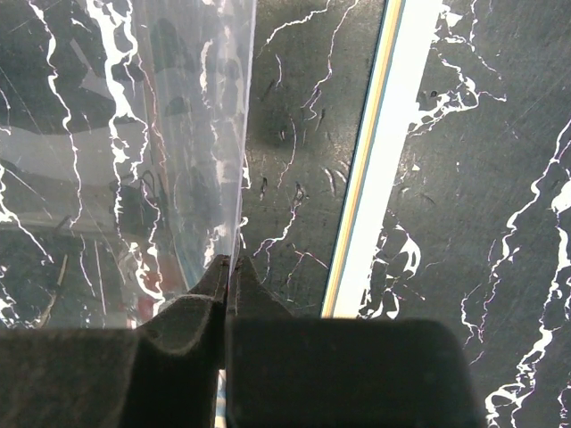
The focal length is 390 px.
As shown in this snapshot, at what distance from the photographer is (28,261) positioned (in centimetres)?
26.8

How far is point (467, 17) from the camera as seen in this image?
19.0 cm

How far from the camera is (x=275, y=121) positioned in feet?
0.708

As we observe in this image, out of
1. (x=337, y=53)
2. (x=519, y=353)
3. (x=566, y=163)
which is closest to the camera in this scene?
(x=337, y=53)

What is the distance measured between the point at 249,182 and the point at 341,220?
0.200ft

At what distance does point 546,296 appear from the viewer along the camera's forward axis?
260 millimetres

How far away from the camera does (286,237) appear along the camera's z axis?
0.249 m

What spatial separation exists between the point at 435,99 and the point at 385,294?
5.04 inches

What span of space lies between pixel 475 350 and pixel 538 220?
105mm

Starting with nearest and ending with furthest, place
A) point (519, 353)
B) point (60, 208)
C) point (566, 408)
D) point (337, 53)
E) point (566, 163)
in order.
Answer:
1. point (337, 53)
2. point (566, 163)
3. point (60, 208)
4. point (519, 353)
5. point (566, 408)

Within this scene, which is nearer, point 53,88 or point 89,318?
point 53,88

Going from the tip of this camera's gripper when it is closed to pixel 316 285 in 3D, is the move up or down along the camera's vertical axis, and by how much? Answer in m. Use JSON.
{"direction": "down", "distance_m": 0.030}

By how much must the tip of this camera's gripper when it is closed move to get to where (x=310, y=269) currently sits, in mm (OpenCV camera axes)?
(37, 18, 111)

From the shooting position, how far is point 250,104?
0.694 ft

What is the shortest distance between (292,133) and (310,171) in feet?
0.082

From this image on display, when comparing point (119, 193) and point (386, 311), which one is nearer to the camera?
point (119, 193)

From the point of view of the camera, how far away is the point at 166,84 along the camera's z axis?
8.18 inches

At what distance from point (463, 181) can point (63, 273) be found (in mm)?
275

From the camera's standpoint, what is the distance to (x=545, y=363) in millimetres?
286

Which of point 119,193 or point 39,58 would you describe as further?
point 119,193

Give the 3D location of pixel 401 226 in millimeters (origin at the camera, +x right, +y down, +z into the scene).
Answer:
(70, 7, 242)

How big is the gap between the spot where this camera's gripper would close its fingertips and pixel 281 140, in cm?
9.7

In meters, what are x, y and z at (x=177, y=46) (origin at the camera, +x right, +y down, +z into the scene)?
(-0.057, -0.088, 0.199)

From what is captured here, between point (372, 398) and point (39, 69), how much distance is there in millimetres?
248

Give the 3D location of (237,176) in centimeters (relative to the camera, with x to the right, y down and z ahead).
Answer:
(-2.9, -2.2, 22.8)

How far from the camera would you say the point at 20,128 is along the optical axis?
223 millimetres

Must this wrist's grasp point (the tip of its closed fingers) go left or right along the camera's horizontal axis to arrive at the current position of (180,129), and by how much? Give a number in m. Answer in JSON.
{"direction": "left", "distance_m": 0.039}
